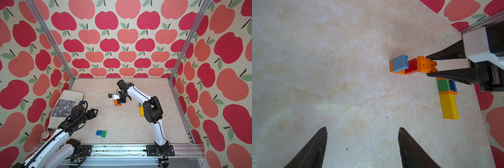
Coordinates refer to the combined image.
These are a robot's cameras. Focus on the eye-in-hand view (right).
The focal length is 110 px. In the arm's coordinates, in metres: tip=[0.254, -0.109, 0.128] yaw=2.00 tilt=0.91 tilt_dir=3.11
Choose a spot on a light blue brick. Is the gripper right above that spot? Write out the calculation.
Light blue brick: pixel (399, 63)
Going straight down, the gripper lands at: (330, 120)
Gap right in the image ~ 0.154 m
Gap up in the image ~ 0.120 m
Image right, in the arm's axes = (cos(yaw), sin(yaw)) = (cos(2.00), sin(2.00)) = (-0.416, 0.909)
Image up, in the arm's axes = (-sin(yaw), cos(yaw)) = (-0.909, -0.416)
Move = gap right * image right + gap up * image up = 0.154 * (-0.416, 0.909) + 0.120 * (-0.909, -0.416) = (-0.173, 0.090) m
Target = tip + move = (0.254, -0.109) + (-0.173, 0.090) = (0.081, -0.019) m
Length of the move = sqrt((-0.173)**2 + 0.090**2) = 0.195 m
Lined up (within 0.02 m)? 0.195 >= 0.02, so no
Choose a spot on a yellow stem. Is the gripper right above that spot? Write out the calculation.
Yellow stem: pixel (449, 106)
Going straight down, the gripper lands at: (330, 120)
Gap right in the image ~ 0.387 m
Gap up in the image ~ 0.024 m
Image right, in the arm's axes = (cos(yaw), sin(yaw)) = (cos(2.00), sin(2.00)) = (-0.416, 0.909)
Image up, in the arm's axes = (-sin(yaw), cos(yaw)) = (-0.909, -0.416)
Move = gap right * image right + gap up * image up = 0.387 * (-0.416, 0.909) + 0.024 * (-0.909, -0.416) = (-0.183, 0.342) m
Target = tip + move = (0.254, -0.109) + (-0.183, 0.342) = (0.071, 0.233) m
Length of the move = sqrt((-0.183)**2 + 0.342**2) = 0.388 m
Lined up (within 0.02 m)? 0.388 >= 0.02, so no
